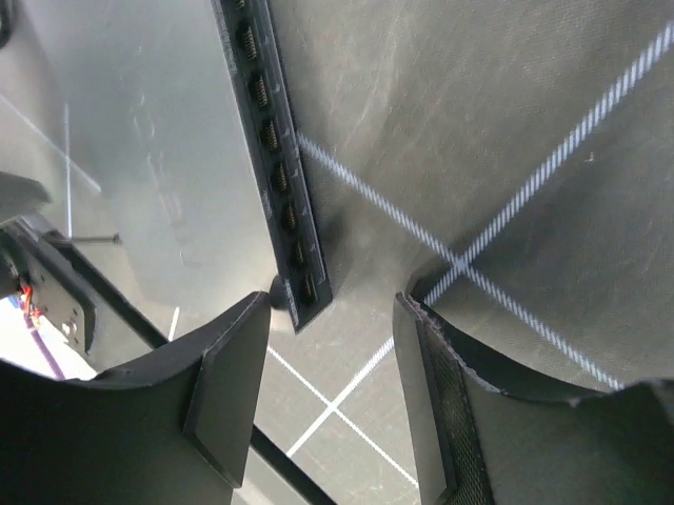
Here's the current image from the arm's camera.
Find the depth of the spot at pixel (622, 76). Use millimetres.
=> 94
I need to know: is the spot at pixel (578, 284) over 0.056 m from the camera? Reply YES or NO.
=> YES
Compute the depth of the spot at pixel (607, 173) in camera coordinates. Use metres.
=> 0.103
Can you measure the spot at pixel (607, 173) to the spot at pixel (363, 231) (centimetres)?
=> 7.6
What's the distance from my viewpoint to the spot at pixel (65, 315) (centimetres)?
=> 32.4
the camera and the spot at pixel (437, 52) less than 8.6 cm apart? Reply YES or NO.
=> NO
